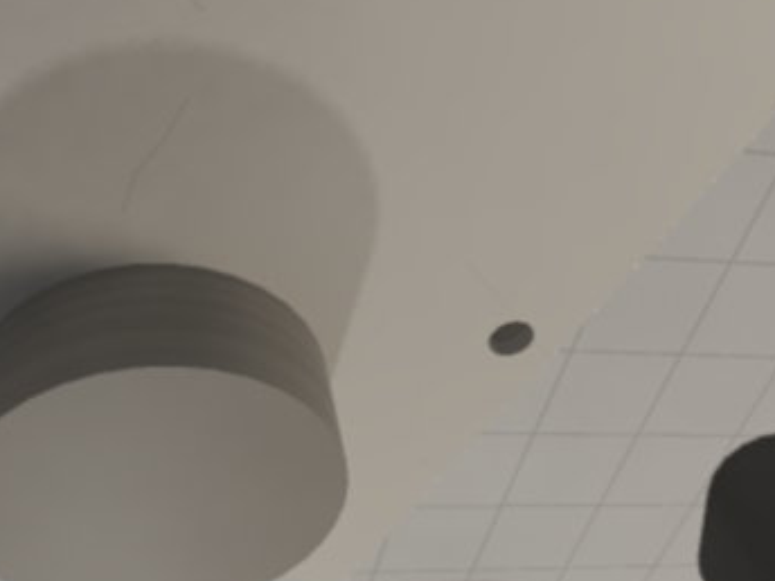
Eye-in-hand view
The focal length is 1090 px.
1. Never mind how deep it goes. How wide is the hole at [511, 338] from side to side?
0.8 cm
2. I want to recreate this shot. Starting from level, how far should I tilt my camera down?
47°
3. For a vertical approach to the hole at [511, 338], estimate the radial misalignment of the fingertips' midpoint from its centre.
5.8 cm
